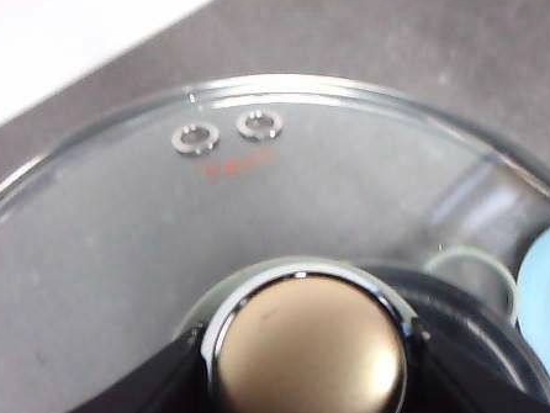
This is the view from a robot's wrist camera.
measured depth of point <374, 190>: 534 mm
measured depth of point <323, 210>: 535 mm
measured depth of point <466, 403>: 88 mm
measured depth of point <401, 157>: 530 mm
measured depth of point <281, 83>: 186 mm
